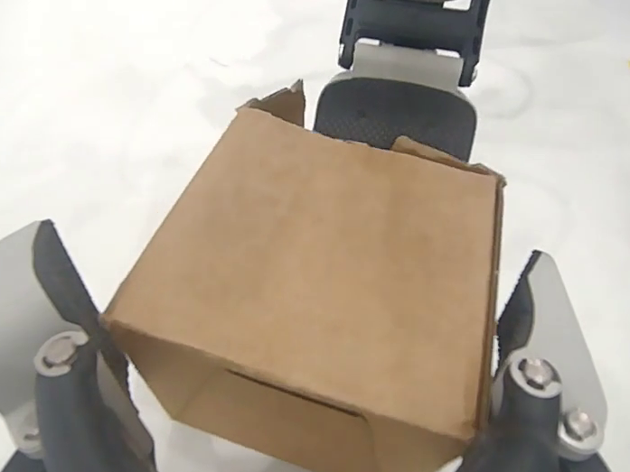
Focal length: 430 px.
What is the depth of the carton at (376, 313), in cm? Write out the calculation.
True size ≈ 8.1 cm
Edges: (161, 224), (492, 361)
Apparent size = sqrt((492 - 161)^2 + (361 - 224)^2) = 358 px
Depth = focal length * true size / apparent size = 430 * 8.1 / 358 = 9.7 cm
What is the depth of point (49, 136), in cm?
24.0
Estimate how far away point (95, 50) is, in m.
0.29
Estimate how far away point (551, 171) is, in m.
0.25
